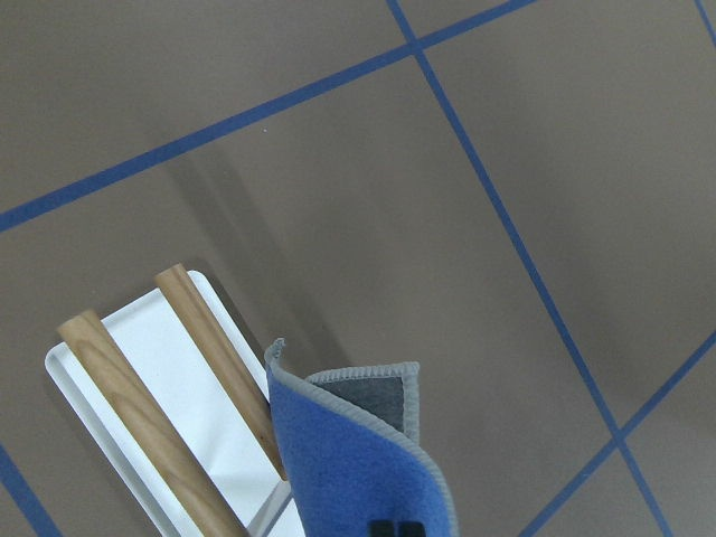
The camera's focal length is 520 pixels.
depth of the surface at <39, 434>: 12.1 inches.
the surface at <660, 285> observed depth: 20.8 inches.
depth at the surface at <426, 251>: 16.7 inches.
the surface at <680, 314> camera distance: 21.0 inches.
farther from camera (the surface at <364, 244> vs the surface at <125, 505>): The surface at <364, 244>.
